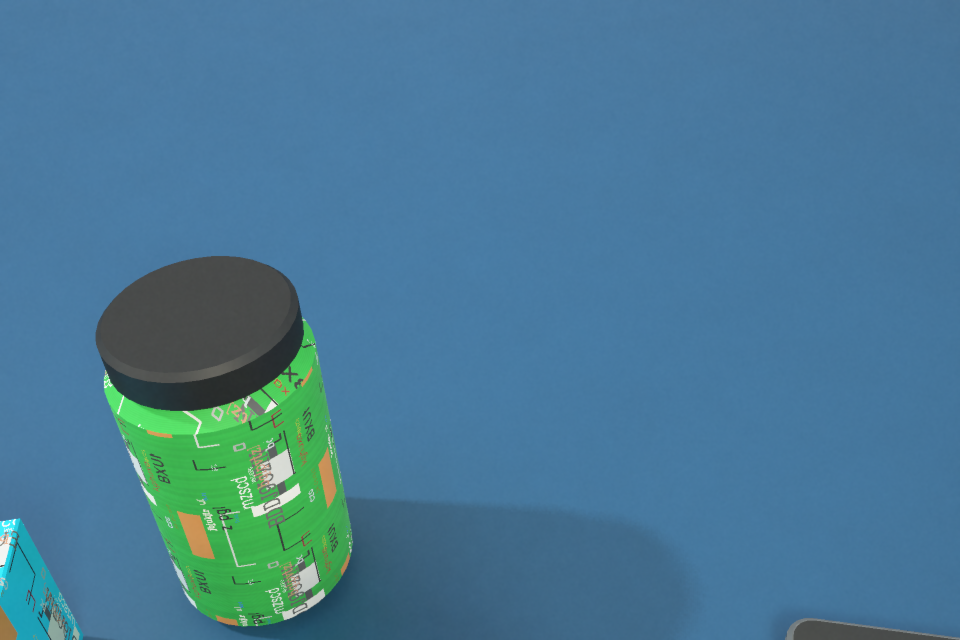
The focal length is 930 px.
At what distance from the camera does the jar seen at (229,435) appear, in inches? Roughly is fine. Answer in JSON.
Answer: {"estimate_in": 11}
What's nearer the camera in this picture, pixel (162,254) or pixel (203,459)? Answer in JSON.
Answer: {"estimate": "pixel (203,459)"}
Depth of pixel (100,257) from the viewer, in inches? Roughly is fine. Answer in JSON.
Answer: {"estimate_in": 21}
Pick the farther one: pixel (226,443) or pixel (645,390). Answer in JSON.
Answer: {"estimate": "pixel (645,390)"}
